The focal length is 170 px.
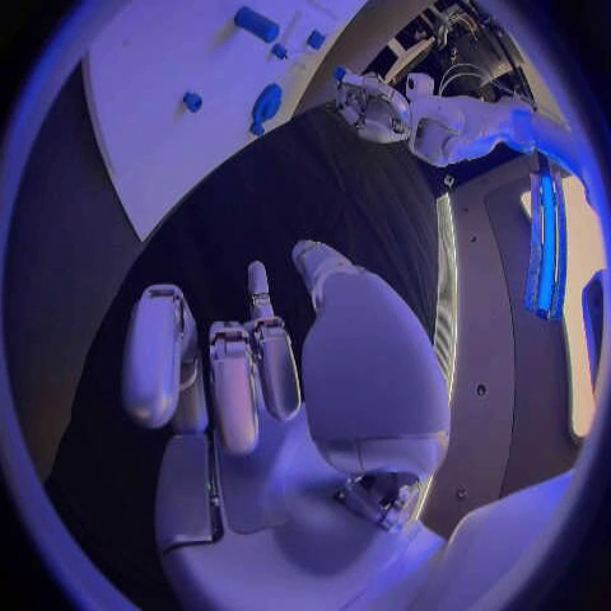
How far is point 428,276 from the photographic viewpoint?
5.236ft

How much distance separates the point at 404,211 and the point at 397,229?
0.898ft

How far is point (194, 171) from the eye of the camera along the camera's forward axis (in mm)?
187

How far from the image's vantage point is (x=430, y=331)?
158.0 centimetres

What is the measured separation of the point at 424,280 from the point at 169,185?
6.456 ft

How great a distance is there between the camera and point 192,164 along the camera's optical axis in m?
0.17

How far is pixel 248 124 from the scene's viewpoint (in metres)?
0.21

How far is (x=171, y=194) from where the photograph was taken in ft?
0.56

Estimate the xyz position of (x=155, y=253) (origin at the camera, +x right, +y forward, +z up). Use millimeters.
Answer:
(-213, 191, 59)

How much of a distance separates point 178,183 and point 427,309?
2.01 m

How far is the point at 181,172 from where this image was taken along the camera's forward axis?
16.4cm

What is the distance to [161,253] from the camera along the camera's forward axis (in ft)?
0.65

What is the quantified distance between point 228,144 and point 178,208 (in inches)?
4.42

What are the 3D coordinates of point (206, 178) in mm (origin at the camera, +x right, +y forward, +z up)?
(-160, 232, 169)

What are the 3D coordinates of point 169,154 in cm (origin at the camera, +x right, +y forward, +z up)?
(-14.4, 12.6, 13.1)

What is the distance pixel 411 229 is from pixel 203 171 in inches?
67.69

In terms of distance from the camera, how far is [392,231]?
1130 mm
